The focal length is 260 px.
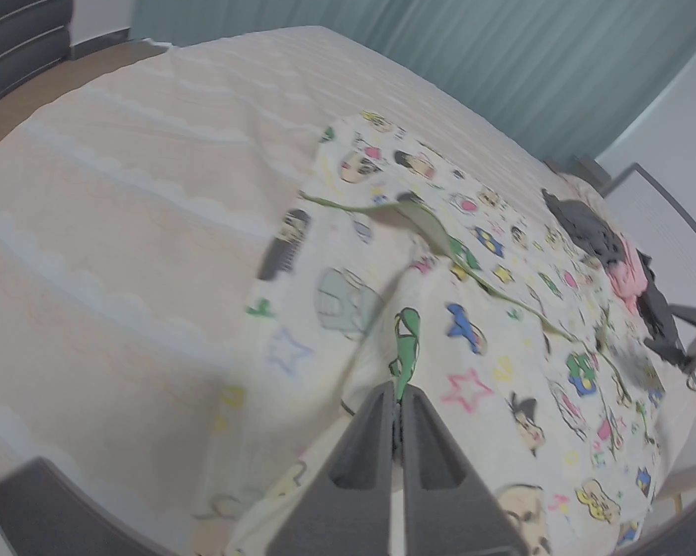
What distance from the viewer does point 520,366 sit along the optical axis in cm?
16.5

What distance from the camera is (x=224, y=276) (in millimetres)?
132

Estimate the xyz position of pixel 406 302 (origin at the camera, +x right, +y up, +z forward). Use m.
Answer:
(0.033, -0.014, 0.144)

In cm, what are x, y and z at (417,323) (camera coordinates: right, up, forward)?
(3.5, -2.4, 12.9)

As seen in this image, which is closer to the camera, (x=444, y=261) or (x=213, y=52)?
(x=444, y=261)

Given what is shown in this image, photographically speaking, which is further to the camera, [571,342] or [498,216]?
[498,216]

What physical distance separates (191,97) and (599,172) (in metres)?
2.187

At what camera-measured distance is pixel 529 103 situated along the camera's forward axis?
3.573 ft

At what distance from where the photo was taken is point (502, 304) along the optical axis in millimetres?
190

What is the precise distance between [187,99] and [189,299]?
220 millimetres

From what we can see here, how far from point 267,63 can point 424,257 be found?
0.397 m

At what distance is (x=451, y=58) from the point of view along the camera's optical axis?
39.76 inches

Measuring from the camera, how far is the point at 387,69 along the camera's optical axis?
2.188ft

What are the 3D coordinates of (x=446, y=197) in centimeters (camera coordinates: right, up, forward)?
(11.6, 9.6, 28.0)

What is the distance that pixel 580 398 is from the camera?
0.573ft

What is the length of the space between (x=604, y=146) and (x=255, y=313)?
2380mm

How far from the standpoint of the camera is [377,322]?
146mm

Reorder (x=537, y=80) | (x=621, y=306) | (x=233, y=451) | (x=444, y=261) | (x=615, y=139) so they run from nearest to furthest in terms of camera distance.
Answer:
(x=233, y=451) → (x=444, y=261) → (x=621, y=306) → (x=537, y=80) → (x=615, y=139)

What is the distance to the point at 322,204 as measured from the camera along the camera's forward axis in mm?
189

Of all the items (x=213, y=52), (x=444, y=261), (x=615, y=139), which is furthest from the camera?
(x=615, y=139)

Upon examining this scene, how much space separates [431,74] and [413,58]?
0.135 metres

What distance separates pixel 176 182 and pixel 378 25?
4.835 ft

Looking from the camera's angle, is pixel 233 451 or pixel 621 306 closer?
pixel 233 451
